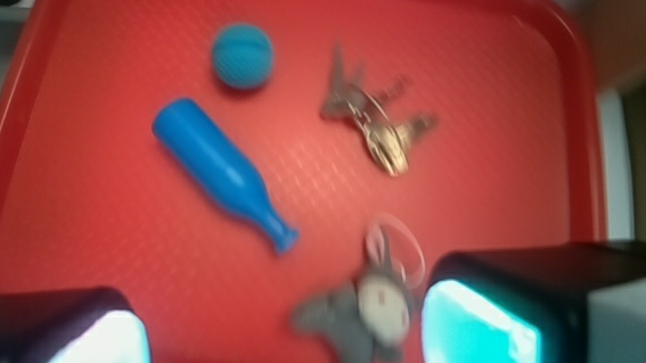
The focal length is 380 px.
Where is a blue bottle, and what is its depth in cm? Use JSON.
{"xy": [212, 159], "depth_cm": 21.4}
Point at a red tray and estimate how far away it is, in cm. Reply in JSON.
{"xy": [81, 201], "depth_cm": 23.4}
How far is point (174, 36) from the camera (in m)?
0.262
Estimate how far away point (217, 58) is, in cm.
22.6
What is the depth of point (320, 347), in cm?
21.4
